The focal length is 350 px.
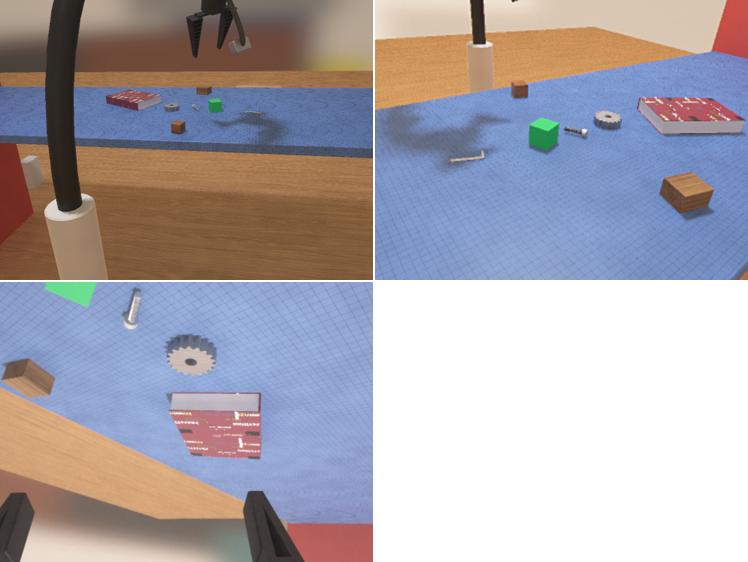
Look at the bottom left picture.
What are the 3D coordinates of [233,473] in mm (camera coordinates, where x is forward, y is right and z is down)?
(809, 107, 118)

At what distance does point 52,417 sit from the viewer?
104.31 inches

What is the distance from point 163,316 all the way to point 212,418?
18.0 cm

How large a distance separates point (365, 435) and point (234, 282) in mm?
364

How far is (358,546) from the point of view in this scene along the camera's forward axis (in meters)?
1.089

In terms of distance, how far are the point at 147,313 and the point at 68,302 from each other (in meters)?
0.083

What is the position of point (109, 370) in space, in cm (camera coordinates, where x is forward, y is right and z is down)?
(46.9, -10.4, -6.9)

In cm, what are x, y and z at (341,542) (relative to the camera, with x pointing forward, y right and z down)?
(112.4, 49.2, 38.2)

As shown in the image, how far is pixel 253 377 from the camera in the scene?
44.3cm

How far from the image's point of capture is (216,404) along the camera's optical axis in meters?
0.480

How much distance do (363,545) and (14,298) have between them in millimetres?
1136

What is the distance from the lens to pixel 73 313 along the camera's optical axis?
37.2 cm

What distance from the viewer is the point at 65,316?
37.8 cm

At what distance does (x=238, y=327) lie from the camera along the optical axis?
363 millimetres

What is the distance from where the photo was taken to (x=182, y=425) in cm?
52.9

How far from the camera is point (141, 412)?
574 mm
